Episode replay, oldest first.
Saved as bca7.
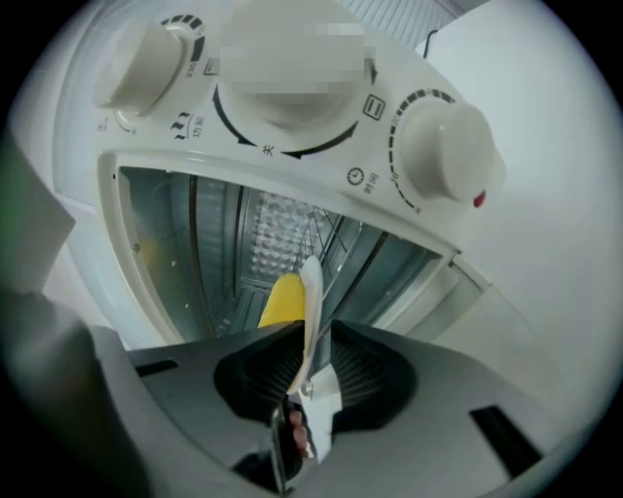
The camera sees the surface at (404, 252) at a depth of 12.3 cm.
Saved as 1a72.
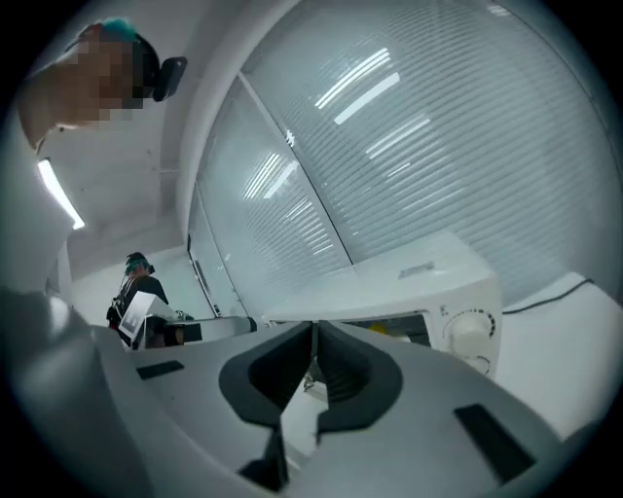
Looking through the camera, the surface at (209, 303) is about 245.2 cm away.
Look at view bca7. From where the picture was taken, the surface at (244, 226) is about 30.7 cm away.
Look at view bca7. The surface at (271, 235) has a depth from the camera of 32.4 cm.
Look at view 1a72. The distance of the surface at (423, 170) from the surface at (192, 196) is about 204.6 cm.
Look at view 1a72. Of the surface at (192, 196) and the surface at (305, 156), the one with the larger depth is the surface at (192, 196).
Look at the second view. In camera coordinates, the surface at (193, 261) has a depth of 239.6 cm.
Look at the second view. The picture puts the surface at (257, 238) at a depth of 74.5 cm.
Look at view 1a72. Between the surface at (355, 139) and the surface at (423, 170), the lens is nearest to the surface at (423, 170).
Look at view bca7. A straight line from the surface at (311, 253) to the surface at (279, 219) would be 10.7 cm long.
